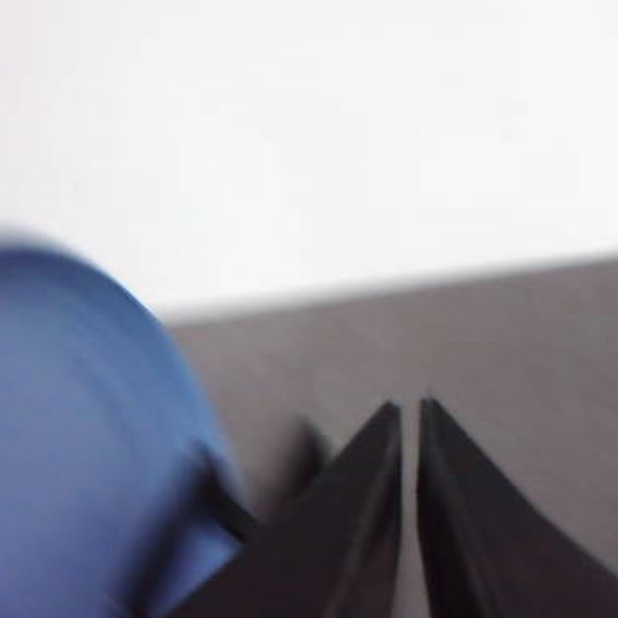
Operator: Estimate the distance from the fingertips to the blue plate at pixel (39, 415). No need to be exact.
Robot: 0.26 meters
